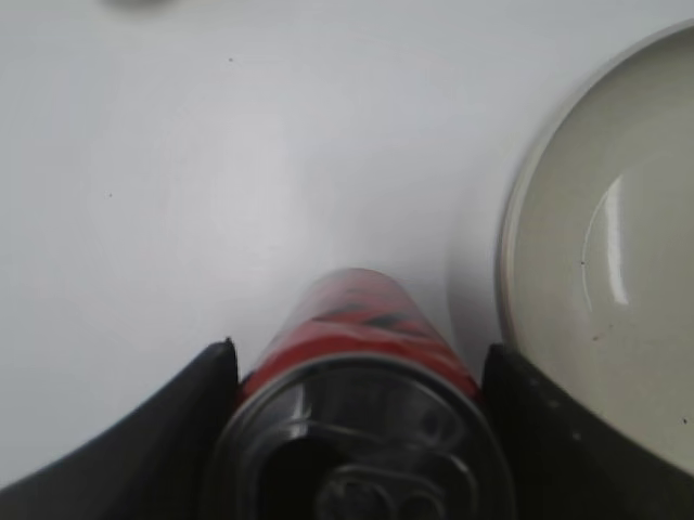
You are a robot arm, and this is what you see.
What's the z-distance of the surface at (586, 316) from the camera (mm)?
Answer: 231
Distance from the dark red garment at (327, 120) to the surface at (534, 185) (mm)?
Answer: no dark red garment in view
